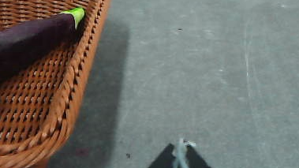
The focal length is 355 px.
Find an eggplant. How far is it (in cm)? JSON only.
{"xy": [7, 49], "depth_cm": 30.9}
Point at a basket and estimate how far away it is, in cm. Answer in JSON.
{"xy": [83, 63], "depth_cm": 28.9}
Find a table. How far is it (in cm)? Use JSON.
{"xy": [279, 92], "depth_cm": 38.0}
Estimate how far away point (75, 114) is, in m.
0.245
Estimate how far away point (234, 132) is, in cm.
32.0
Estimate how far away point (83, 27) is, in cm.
39.9
